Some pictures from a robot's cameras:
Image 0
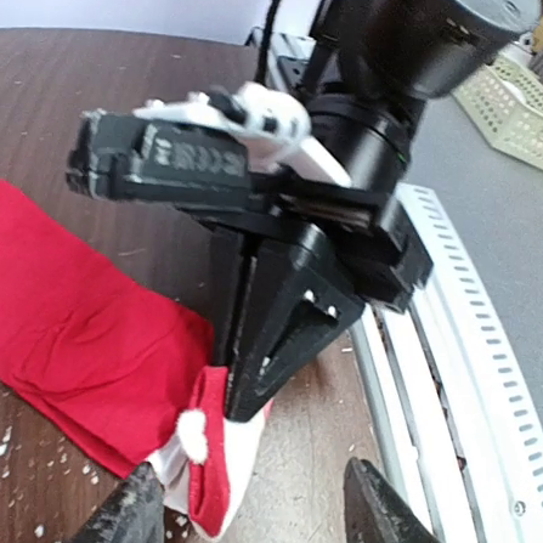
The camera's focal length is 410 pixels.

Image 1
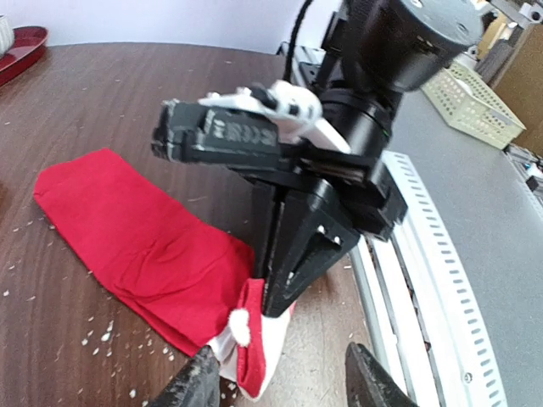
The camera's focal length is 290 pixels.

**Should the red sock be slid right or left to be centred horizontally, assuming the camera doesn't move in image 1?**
right

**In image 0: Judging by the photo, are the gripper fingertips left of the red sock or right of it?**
right

